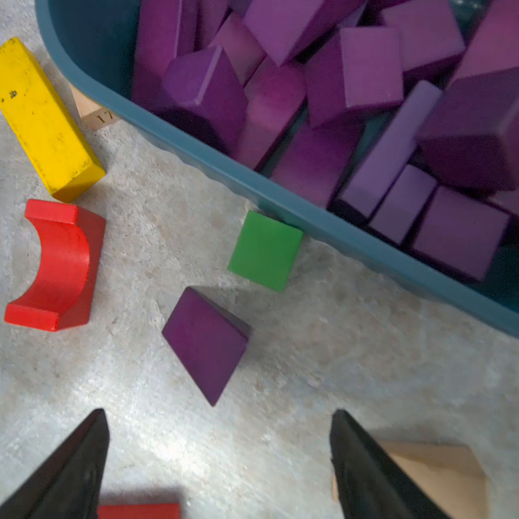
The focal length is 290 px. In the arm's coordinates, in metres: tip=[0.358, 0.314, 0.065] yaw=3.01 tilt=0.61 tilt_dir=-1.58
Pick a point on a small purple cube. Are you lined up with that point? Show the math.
Small purple cube: pixel (485, 136)
Spot straight below the gripper: (236, 382)
Gap right in the image ≈ 0.086 m
Gap up in the image ≈ 0.088 m
Image right, in the arm's axes = (cos(yaw), sin(yaw)) = (cos(3.01), sin(3.01)) = (-0.991, 0.131)
Image up, in the arm's axes = (-sin(yaw), cos(yaw)) = (-0.131, -0.991)
Move = gap right * image right + gap up * image up = 0.086 * (-0.991, 0.131) + 0.088 * (-0.131, -0.991) = (-0.097, -0.076) m
Target = tip + move = (0.358, 0.314) + (-0.097, -0.076) = (0.261, 0.238) m
Distance to move = sqrt((-0.097)^2 + (-0.076)^2) = 0.123 m
Lined up (within 0.02 m)? 0.123 >= 0.02, so no
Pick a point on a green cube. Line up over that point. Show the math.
Green cube: pixel (265, 251)
Spot straight below the gripper: (236, 382)
Gap right in the image ≈ 0.014 m
Gap up in the image ≈ 0.059 m
Image right, in the arm's axes = (cos(yaw), sin(yaw)) = (cos(3.01), sin(3.01)) = (-0.991, 0.131)
Image up, in the arm's axes = (-sin(yaw), cos(yaw)) = (-0.131, -0.991)
Move = gap right * image right + gap up * image up = 0.014 * (-0.991, 0.131) + 0.059 * (-0.131, -0.991) = (-0.022, -0.057) m
Target = tip + move = (0.358, 0.314) + (-0.022, -0.057) = (0.336, 0.257) m
Distance to move = sqrt((-0.022)^2 + (-0.057)^2) = 0.061 m
Already lined up (within 0.02 m)? 0.061 >= 0.02, so no
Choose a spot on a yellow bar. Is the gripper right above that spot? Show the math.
Yellow bar: pixel (67, 164)
Spot straight below the gripper: (236, 382)
Gap right in the image ≈ -0.085 m
Gap up in the image ≈ 0.101 m
Image right, in the arm's axes = (cos(yaw), sin(yaw)) = (cos(3.01), sin(3.01)) = (-0.991, 0.131)
Image up, in the arm's axes = (-sin(yaw), cos(yaw)) = (-0.131, -0.991)
Move = gap right * image right + gap up * image up = -0.085 * (-0.991, 0.131) + 0.101 * (-0.131, -0.991) = (0.071, -0.111) m
Target = tip + move = (0.358, 0.314) + (0.071, -0.111) = (0.429, 0.203) m
Distance to move = sqrt(0.071^2 + (-0.111)^2) = 0.132 m
Lined up (within 0.02 m)? 0.132 >= 0.02, so no
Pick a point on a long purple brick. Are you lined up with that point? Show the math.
Long purple brick: pixel (355, 204)
Spot straight below the gripper: (236, 382)
Gap right in the image ≈ 0.051 m
Gap up in the image ≈ 0.074 m
Image right, in the arm's axes = (cos(yaw), sin(yaw)) = (cos(3.01), sin(3.01)) = (-0.991, 0.131)
Image up, in the arm's axes = (-sin(yaw), cos(yaw)) = (-0.131, -0.991)
Move = gap right * image right + gap up * image up = 0.051 * (-0.991, 0.131) + 0.074 * (-0.131, -0.991) = (-0.060, -0.067) m
Target = tip + move = (0.358, 0.314) + (-0.060, -0.067) = (0.298, 0.247) m
Distance to move = sqrt((-0.060)^2 + (-0.067)^2) = 0.090 m
Lined up (within 0.02 m)? 0.090 >= 0.02, so no
